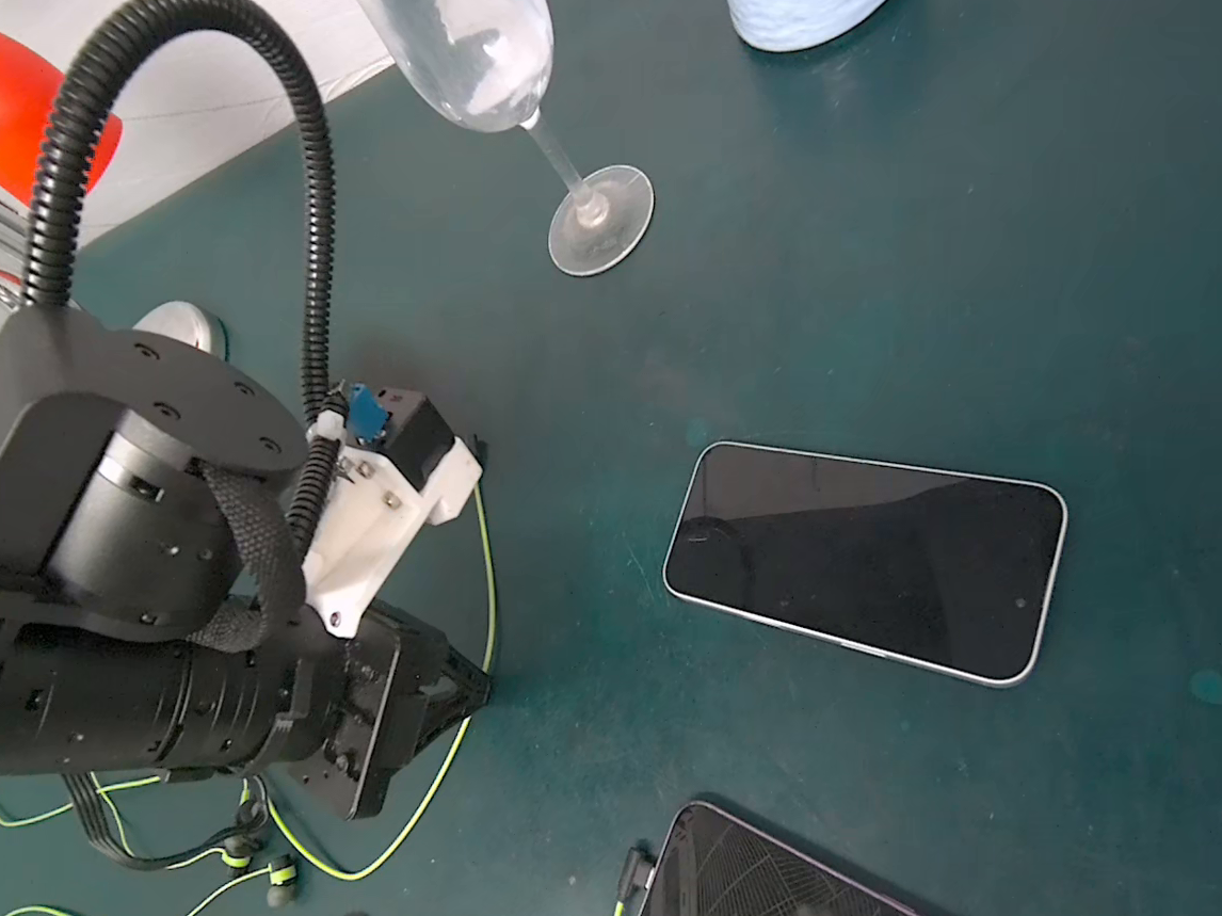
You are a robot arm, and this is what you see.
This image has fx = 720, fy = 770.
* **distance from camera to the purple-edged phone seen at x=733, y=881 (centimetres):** 27.4
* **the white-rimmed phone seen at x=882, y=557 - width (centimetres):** 7.2
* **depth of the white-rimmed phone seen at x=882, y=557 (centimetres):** 28.5
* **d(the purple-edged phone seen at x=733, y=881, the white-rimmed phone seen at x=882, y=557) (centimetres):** 13.1
